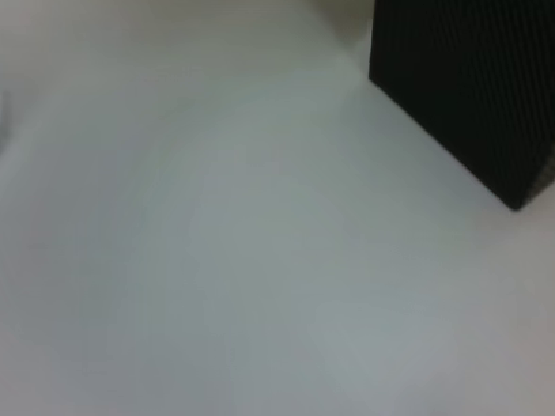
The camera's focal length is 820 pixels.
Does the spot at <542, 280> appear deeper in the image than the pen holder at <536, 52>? Yes
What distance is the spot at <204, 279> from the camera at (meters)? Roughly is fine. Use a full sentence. The estimated depth of the spot at <204, 279> from the camera is 0.26 meters.
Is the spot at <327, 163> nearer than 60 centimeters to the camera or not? Yes
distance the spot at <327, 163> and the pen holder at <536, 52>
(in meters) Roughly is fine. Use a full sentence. Measured point to point, the spot at <327, 163> and the pen holder at <536, 52> are 0.09 meters apart.
